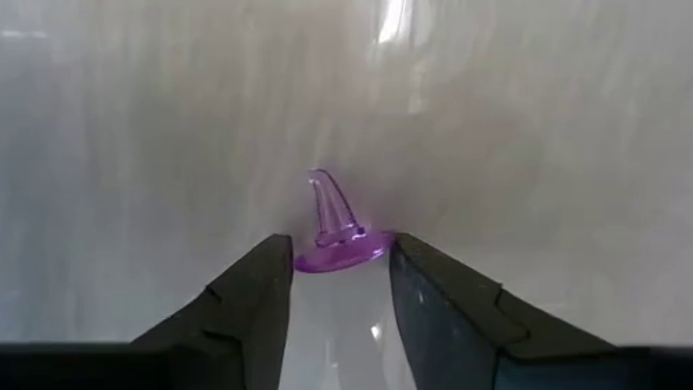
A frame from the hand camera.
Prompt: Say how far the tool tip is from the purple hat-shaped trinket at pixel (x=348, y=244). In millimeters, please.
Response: 6 mm

